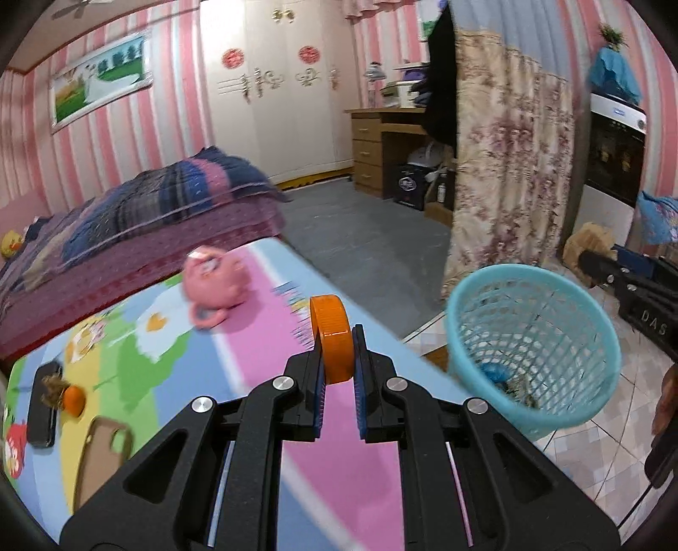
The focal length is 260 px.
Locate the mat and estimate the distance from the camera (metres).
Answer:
[271,293], 0.337 metres

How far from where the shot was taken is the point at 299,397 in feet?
0.238

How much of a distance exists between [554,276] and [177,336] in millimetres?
530

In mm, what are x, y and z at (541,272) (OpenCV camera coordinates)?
(299, 4, 302)

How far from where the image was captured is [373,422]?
0.205 feet

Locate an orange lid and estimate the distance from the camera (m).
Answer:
(332, 337), 0.093 m

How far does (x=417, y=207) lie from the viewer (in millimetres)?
1802

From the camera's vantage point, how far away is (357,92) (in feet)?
7.751

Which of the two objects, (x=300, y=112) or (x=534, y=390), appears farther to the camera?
(x=300, y=112)

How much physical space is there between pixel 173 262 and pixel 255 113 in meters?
1.733

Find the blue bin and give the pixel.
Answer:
(593,339)

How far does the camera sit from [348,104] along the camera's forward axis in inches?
93.75

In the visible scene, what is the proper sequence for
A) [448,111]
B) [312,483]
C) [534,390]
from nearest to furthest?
[312,483] < [534,390] < [448,111]

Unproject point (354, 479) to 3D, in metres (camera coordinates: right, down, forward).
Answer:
(0.011, 0.157, 0.150)

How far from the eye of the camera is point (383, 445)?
17.2 cm

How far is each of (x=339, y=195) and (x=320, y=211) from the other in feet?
1.224

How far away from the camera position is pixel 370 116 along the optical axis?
5.720 feet

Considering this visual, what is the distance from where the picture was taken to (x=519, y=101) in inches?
20.21

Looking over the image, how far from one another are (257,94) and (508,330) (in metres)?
2.476

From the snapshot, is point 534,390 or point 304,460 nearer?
point 304,460
